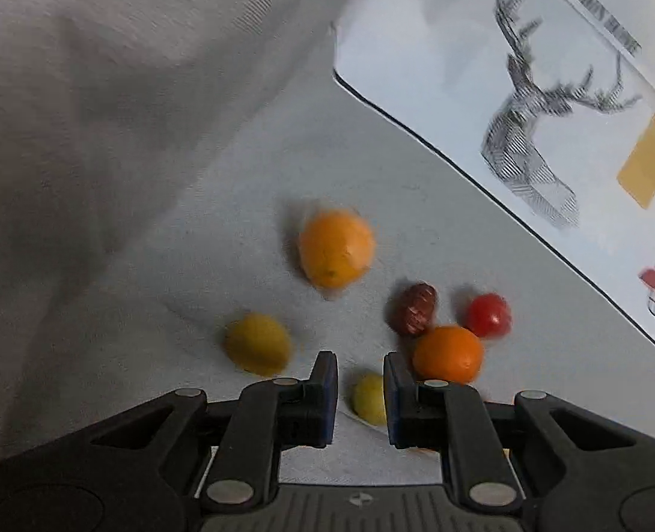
Input: What's the extra depth of the red tomato at (489, 314) beyond the orange at (448, 353)?
Output: about 3.4 cm
Input: Need depth of the yellow lemon at (258, 343) from the camera.
Output: about 19.2 cm
Input: which one closer to camera, the dark red date at (414, 307) or the spot at (472, 84)?
Output: the dark red date at (414, 307)
Input: distance from camera to the small yellow fruit at (370, 399)?
Output: about 21.1 cm
Input: Nearer to camera: the spot at (649, 404), or the spot at (151, 419)?
Output: the spot at (151, 419)
